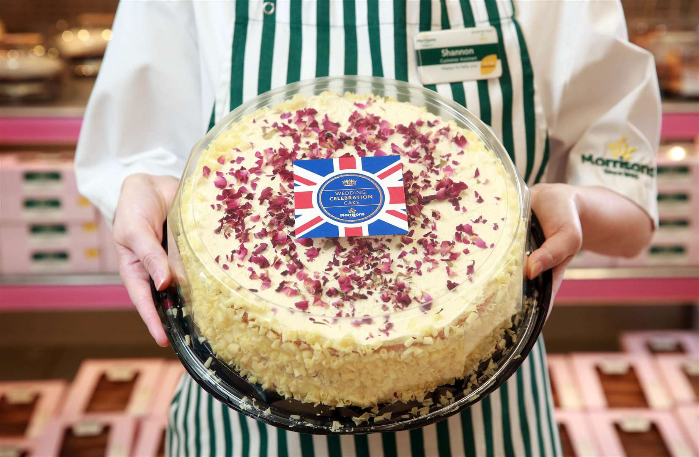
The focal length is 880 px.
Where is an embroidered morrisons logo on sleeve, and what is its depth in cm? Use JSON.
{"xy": [620, 161], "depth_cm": 85.1}
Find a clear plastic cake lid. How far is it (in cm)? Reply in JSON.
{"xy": [349, 256], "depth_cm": 67.6}
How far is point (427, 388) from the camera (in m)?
0.67
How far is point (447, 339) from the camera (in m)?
0.65
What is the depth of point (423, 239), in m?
0.69
